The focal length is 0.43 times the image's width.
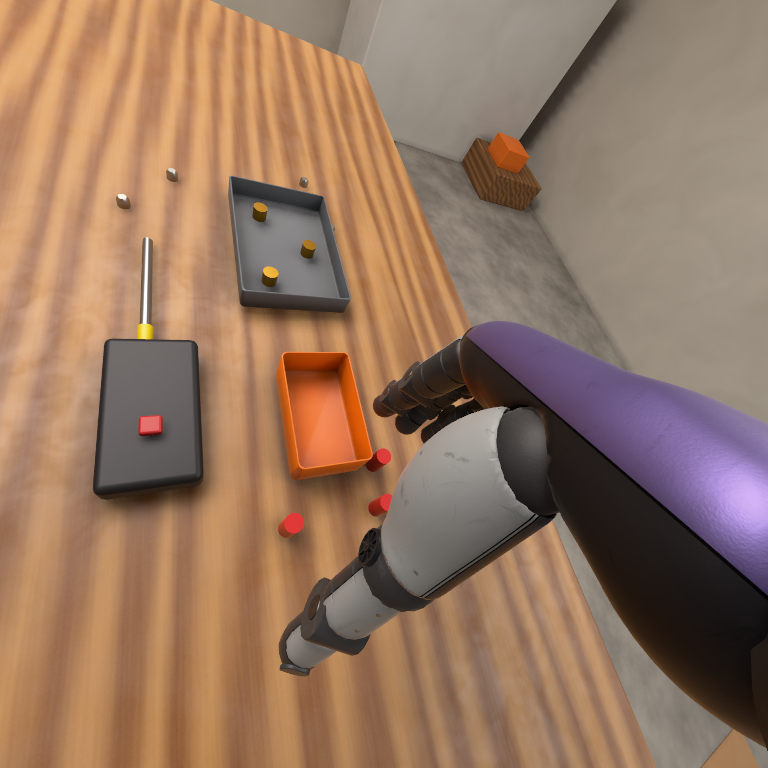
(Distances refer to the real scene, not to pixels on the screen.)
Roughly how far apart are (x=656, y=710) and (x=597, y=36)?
403.0 cm

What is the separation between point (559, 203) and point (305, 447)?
3.296 m

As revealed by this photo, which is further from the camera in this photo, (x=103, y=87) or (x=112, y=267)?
(x=103, y=87)

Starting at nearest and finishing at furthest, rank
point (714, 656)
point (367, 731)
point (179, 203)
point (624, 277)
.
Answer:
point (714, 656), point (367, 731), point (179, 203), point (624, 277)

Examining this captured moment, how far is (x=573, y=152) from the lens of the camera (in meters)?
2.781

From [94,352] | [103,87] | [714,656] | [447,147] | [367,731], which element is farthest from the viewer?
[447,147]

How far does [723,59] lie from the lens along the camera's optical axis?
199.0cm

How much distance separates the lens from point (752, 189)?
190.7cm

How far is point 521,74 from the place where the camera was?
8.131ft

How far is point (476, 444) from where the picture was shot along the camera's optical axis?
126 millimetres

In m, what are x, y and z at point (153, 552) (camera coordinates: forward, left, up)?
(0.335, 0.219, -0.160)

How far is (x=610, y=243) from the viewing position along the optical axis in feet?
8.399

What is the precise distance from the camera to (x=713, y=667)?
0.071 meters

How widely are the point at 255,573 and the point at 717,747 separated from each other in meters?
2.150

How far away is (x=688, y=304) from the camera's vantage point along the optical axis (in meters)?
2.170

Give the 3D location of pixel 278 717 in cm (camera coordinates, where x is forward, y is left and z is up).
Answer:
(31.7, 9.5, -29.9)

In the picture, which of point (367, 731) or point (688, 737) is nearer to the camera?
point (367, 731)

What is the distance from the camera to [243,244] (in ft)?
1.817

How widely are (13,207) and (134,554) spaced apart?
452 millimetres

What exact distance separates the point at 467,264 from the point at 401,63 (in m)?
1.337

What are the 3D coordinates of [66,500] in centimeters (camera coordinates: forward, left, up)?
(32.7, 29.5, -10.8)

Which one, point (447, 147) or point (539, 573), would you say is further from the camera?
point (447, 147)

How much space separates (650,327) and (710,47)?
5.253 ft
